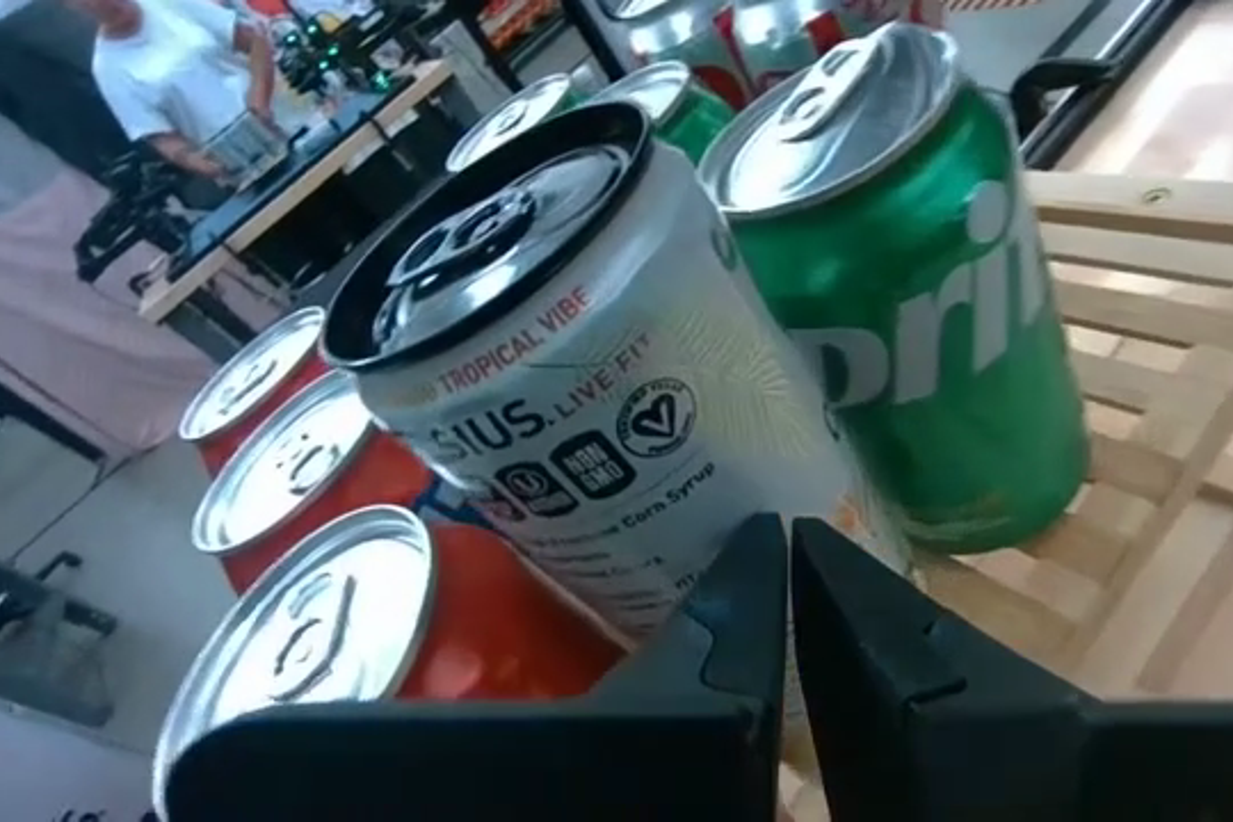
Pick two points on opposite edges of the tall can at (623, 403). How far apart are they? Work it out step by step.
True size ≈ 5.3 cm
Endpoints: (466, 492), (770, 320)
Size in pixels = √((770 - 466)² + (492 - 320)²) = 349 px
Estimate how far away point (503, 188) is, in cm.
11.8
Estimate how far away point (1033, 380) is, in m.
0.162
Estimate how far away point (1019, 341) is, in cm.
15.3
